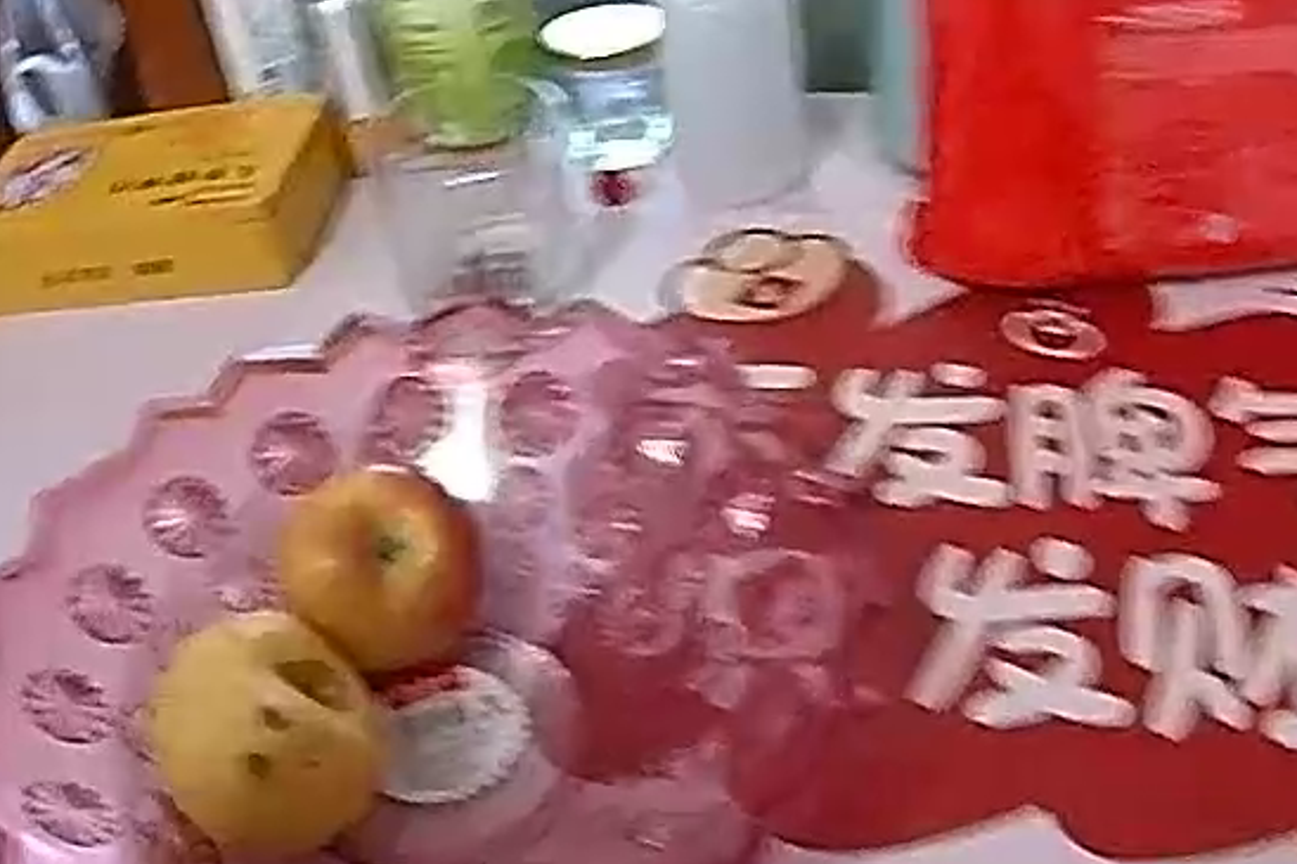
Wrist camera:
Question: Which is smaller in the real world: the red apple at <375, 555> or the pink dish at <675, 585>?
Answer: red apple

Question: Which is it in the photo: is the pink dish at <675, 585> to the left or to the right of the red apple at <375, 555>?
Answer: right

